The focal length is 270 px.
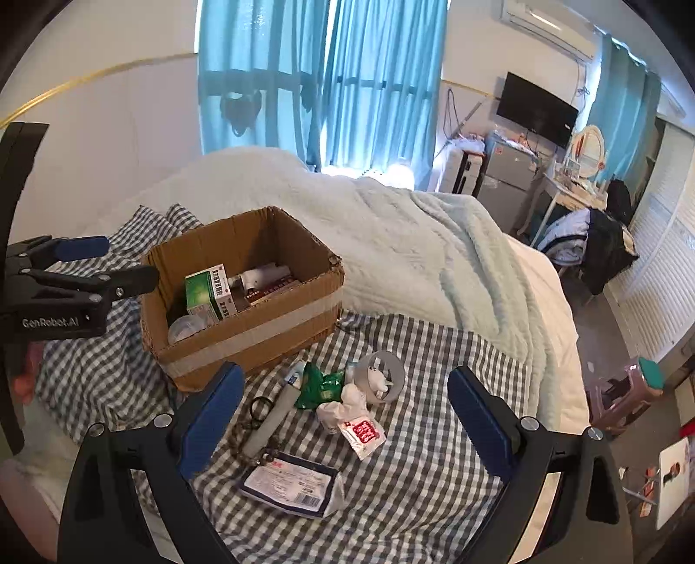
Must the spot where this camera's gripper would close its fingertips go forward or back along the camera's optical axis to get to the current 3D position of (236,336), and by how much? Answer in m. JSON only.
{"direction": "forward", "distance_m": 0.164}

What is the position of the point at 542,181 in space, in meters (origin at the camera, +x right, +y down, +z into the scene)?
(1.763, -0.992, 1.795)

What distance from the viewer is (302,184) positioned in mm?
792

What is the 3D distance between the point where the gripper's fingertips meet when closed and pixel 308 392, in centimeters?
24.9

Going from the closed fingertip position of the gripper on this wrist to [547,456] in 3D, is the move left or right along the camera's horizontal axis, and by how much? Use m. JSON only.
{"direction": "right", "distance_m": 0.059}

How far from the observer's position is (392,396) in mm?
384

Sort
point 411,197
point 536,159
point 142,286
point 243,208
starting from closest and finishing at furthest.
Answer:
point 142,286 < point 243,208 < point 411,197 < point 536,159

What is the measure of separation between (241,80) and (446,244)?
4.357ft

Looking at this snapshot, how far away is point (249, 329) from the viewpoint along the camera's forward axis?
11.94 inches

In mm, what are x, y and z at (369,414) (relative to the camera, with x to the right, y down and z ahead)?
(31, 176, 353)

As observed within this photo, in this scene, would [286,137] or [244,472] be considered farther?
[286,137]

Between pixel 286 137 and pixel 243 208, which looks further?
pixel 286 137

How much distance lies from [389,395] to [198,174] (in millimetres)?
854

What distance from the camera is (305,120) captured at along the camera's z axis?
1.870 metres

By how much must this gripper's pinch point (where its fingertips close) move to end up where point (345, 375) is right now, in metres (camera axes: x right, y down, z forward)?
(-0.003, 0.086, 0.249)

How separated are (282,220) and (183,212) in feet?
1.022

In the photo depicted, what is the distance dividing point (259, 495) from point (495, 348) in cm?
45.3

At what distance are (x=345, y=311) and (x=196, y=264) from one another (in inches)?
11.60

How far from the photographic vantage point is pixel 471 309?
492mm

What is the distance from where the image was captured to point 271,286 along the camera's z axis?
48.3 cm

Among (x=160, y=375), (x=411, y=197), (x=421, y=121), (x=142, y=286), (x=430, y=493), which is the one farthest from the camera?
(x=421, y=121)

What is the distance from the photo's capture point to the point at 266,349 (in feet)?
1.123

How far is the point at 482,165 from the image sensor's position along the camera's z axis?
1.792m

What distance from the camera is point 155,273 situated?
141mm

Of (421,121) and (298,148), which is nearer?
(298,148)

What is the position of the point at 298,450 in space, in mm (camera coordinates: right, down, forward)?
(-68, 221, 320)

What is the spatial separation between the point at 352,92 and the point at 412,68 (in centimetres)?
63.6
